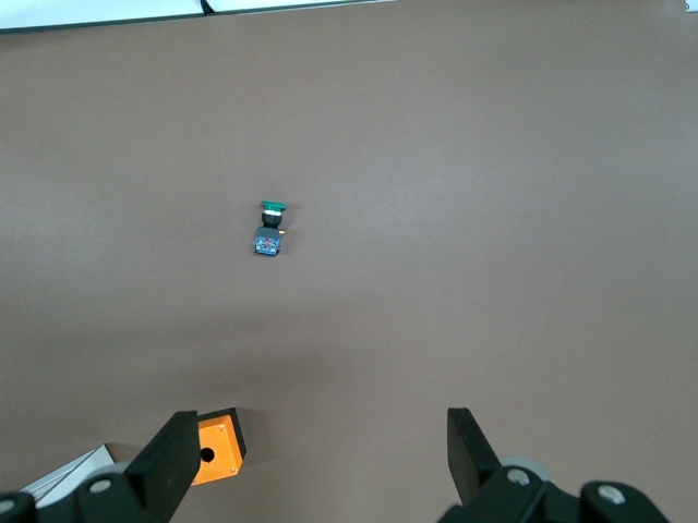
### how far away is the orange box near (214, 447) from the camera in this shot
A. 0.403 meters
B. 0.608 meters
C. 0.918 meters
B. 0.608 meters

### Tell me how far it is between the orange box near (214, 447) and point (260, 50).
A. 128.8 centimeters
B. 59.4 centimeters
B. 59.4 centimeters

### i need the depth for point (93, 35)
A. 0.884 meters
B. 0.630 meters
B. 0.630 meters

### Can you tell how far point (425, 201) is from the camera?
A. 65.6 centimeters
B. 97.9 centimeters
A. 65.6 centimeters

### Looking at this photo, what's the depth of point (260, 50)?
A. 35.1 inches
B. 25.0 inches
B. 25.0 inches

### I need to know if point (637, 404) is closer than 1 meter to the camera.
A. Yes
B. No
A. Yes

